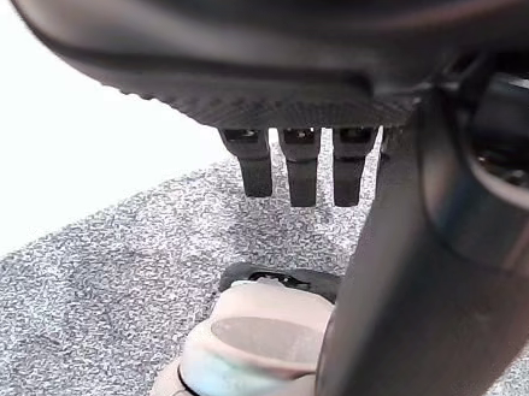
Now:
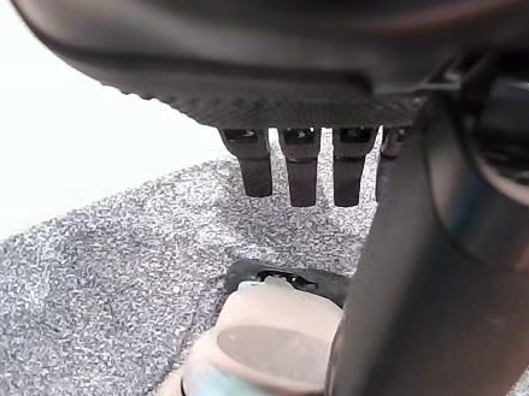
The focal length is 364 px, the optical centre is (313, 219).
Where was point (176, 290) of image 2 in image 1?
[172, 297]
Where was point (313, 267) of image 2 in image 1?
[305, 267]
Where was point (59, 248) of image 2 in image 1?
[56, 263]
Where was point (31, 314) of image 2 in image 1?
[31, 328]
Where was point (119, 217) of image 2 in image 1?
[113, 229]
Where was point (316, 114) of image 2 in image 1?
on the gripper
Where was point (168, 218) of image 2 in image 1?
[160, 227]
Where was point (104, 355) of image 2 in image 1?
[104, 365]
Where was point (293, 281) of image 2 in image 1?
[285, 281]
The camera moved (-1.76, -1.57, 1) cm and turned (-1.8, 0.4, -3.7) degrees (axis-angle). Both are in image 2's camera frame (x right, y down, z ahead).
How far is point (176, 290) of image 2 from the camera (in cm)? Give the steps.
In image 1: (172, 297)
Lens distortion: small
With the camera's turn undone = (172, 297) rotated by (1.8, -0.4, 3.7) degrees = (166, 276)
Shift in y = 276 - 290 = -14 px
Pixels from centre = 276 - 219 = 57 px
Depth = (focal length × move down - pixels from centre × move ahead) / shift = (364 × (-1.57) - 57 × 1) / (-14) = (-571.48 - 57) / (-14) = -628.48 / (-14) = 44.9 cm
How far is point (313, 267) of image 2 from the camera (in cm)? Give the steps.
In image 1: (305, 267)
Lens distortion: small
With the camera's turn undone = (305, 267) rotated by (1.8, -0.4, 3.7) degrees = (300, 255)
Shift in x = 300 - 313 = -13 px
Pixels from centre = 300 - 313 = -13 px
Depth = (focal length × move right - pixels from centre × move ahead) / shift = (364 × (-1.76) - (-13) × 1) / (-13) = (-640.64 - (-13)) / (-13) = -627.64 / (-13) = 48.3 cm
